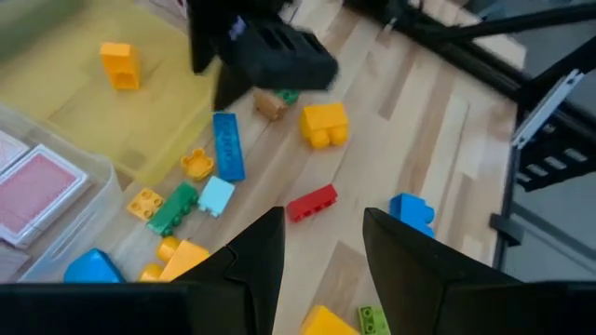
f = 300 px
Operator: Turn the picture upside down. Is the light blue block at pixel x=218, y=191 now to the left or right of the orange block at pixel x=118, y=54?
Robot: Left.
Operator: To nudge the small green block at pixel x=177, y=207 with the gripper, which way should the gripper head, right or left, from the camera's view?
Robot: Left.
Operator: If the small red plastic block at pixel x=318, y=200 tows the light blue block at pixel x=218, y=191 behind it, which way is the pair heading in the image, left or right?
Robot: Right.
Operator: If you stuck a marker halfway between the long blue block at pixel x=228, y=149 and the orange block at pixel x=118, y=54, which side of the marker would the orange block at pixel x=118, y=54 be on, right or left?
Robot: Left.
Operator: During a left-to-right gripper sweep in the camera's view, is the long blue block at pixel x=228, y=149 reached after or before the gripper's present spot?
Robot: Before.
Operator: Turn the image upside down: which of the orange block at pixel x=118, y=54 or the long blue block at pixel x=228, y=149 would now appear higher?
Robot: The long blue block.
